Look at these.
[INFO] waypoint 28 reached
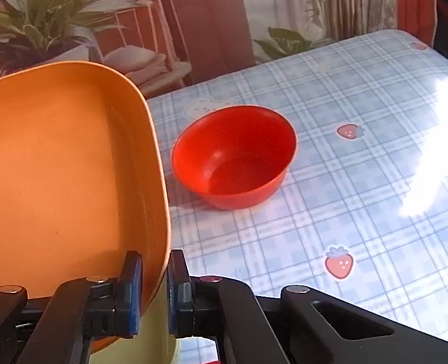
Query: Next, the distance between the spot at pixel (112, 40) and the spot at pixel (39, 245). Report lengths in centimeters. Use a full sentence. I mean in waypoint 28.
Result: The Euclidean distance from the spot at pixel (112, 40) to the spot at pixel (39, 245) measures 49.6 centimeters.
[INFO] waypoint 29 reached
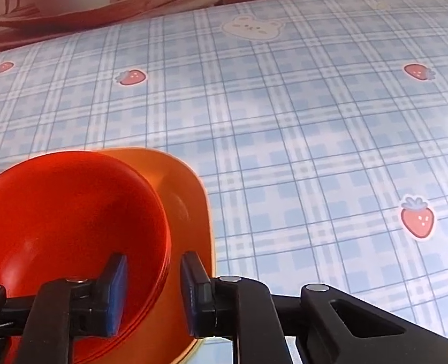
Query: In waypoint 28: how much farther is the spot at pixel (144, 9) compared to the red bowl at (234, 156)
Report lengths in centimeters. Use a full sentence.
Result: The offset in depth of the spot at pixel (144, 9) relative to the red bowl at (234, 156) is 14.2 centimeters.
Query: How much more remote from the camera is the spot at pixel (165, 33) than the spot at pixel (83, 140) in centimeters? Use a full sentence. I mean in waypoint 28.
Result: The camera's distance to the spot at pixel (165, 33) is greater than its distance to the spot at pixel (83, 140) by 42.5 centimeters.
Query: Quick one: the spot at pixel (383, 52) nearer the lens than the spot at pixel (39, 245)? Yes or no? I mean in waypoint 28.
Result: No.
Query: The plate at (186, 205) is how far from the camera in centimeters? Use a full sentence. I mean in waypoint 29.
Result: Along the camera's viewing axis, the plate at (186, 205) is 22.7 centimeters out.
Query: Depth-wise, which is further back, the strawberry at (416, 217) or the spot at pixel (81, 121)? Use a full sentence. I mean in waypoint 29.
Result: As for the strawberry at (416, 217) and the spot at pixel (81, 121), the farther away is the spot at pixel (81, 121).
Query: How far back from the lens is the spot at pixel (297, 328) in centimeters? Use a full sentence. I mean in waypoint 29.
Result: The spot at pixel (297, 328) has a depth from the camera of 9.0 centimeters.
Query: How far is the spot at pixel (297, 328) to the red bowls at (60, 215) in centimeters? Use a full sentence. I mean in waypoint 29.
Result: Taking depth into account, the spot at pixel (297, 328) and the red bowls at (60, 215) are 13.8 centimeters apart.
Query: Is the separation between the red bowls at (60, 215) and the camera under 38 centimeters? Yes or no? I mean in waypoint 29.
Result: Yes.
